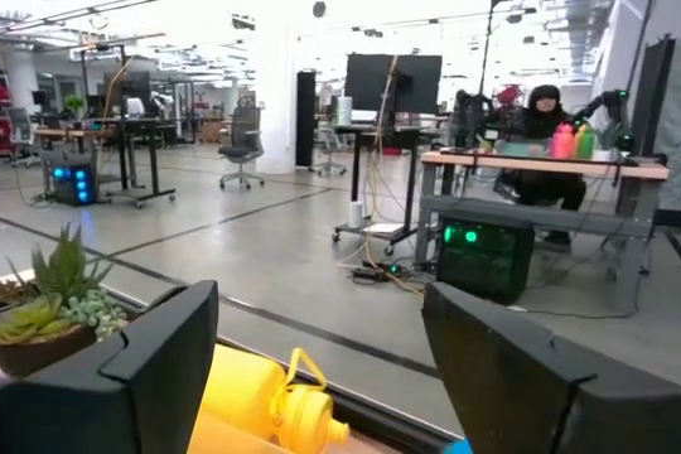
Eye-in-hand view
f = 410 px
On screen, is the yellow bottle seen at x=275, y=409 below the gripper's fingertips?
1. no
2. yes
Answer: 2. yes
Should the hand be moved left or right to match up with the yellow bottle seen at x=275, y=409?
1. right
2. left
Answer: 2. left
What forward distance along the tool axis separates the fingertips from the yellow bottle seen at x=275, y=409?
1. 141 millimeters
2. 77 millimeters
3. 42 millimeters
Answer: 1. 141 millimeters
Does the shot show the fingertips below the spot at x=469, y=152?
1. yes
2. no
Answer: 1. yes
